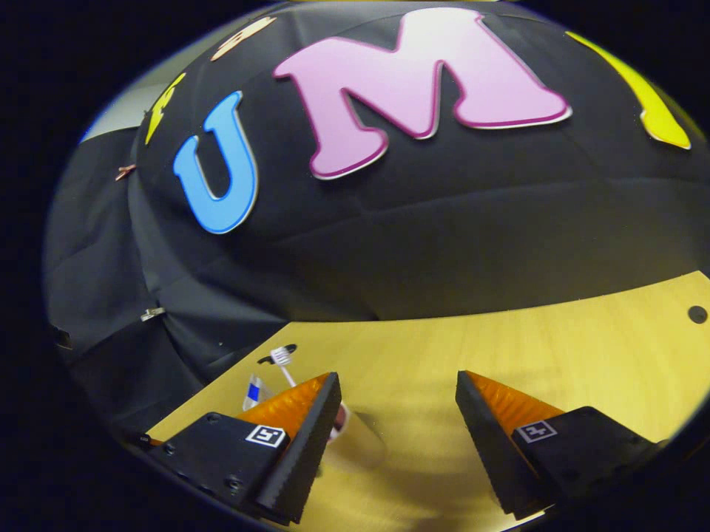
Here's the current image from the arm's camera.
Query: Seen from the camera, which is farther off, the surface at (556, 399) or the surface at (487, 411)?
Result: The surface at (556, 399).
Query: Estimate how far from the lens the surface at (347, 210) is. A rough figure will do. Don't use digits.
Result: Fourteen inches.
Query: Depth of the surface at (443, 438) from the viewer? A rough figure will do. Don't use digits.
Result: Seven inches.
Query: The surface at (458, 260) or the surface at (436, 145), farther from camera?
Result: The surface at (458, 260).
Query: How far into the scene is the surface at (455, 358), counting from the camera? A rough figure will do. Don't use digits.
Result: Twelve inches.
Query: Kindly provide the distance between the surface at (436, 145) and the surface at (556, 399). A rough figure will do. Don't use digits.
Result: Fifteen inches.
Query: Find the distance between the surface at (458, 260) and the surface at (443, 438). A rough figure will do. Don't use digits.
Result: Eleven inches.
